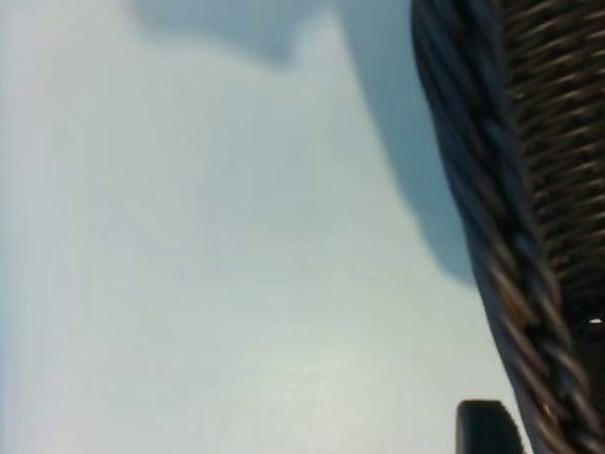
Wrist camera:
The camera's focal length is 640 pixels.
(1) How far is pixel (x=381, y=324) from where the picture was taken? (in cm) Tell me briefly.
Solution: By my estimate, pixel (x=381, y=324) is 24.9 centimetres from the camera.
(2) Pixel (x=542, y=134) is how far from pixel (x=559, y=3)? (in cm) Tell me briefly.
Solution: The estimated distance from pixel (x=542, y=134) to pixel (x=559, y=3) is 4.6 centimetres.
(3) What distance is there between pixel (x=8, y=372) and pixel (x=107, y=447)? (in cm) Answer in a sentence.
Solution: In the real scene, pixel (x=8, y=372) and pixel (x=107, y=447) are separated by 4.7 centimetres, point to point.
(4) How far is pixel (x=8, y=372) from where the picture was taken? (in cm) Tell me briefly.
Solution: Pixel (x=8, y=372) lies at roughly 24.4 centimetres from the camera.
(5) What distance separates pixel (x=396, y=62) from the camera? (in cm) Tell me briefly.
Solution: The z-distance from the camera to pixel (x=396, y=62) is 22.6 centimetres.
(6) How far away from the viewer does pixel (x=107, y=447) sit? (in cm) Tell me briefly.
Solution: The range from the camera to pixel (x=107, y=447) is 25.5 centimetres.
